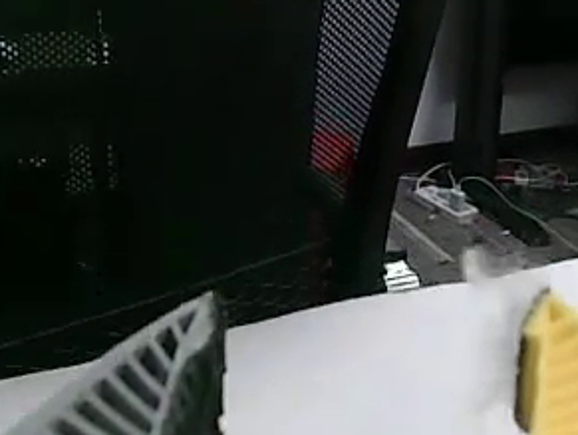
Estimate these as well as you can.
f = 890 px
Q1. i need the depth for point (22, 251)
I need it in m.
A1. 0.604

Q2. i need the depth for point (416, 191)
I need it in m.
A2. 2.456

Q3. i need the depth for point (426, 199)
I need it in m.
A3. 2.344

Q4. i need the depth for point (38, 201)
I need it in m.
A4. 0.588

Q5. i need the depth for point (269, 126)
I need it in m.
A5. 0.614

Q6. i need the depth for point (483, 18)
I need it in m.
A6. 2.319

